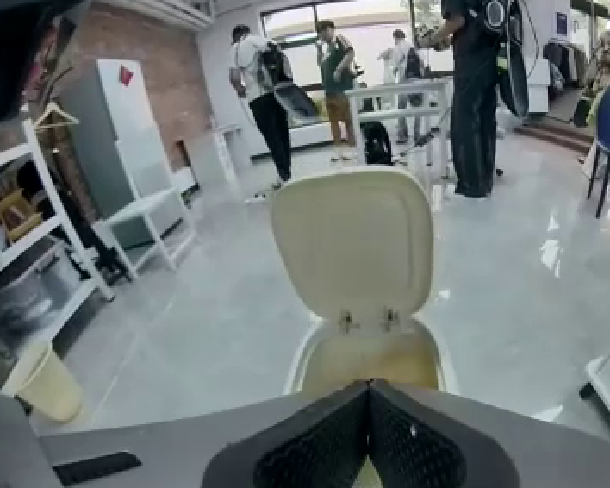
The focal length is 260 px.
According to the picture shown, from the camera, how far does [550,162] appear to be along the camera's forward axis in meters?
1.865

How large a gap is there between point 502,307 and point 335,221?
32.48 inches

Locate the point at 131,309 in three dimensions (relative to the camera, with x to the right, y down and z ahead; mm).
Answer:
(-1004, 353, 1406)

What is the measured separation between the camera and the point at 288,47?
13.171 feet

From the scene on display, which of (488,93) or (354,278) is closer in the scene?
(354,278)

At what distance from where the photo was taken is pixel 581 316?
1.821ft

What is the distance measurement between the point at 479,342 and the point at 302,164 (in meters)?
3.261

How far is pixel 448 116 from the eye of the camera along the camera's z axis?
1737 mm

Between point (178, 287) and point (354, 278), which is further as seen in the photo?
point (178, 287)

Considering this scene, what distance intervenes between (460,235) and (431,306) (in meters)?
0.556

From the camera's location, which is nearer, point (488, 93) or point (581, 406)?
point (581, 406)

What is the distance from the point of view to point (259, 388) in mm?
772

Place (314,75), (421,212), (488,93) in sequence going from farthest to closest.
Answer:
1. (314,75)
2. (488,93)
3. (421,212)

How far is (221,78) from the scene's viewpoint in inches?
164.80

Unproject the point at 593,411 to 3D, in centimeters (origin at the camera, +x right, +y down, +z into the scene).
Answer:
(70.6, 43.6, 32.4)

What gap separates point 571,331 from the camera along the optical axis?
1.751 ft

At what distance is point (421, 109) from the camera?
1.868 m

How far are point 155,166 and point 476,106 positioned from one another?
2.143 meters

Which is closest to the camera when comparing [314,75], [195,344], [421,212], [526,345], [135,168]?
[421,212]

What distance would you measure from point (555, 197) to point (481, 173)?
60.0 cm

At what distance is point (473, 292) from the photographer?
84.3 centimetres

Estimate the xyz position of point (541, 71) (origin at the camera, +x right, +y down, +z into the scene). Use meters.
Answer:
(3.797, -3.111, 2.819)

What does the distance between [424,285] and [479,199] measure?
1.588 metres
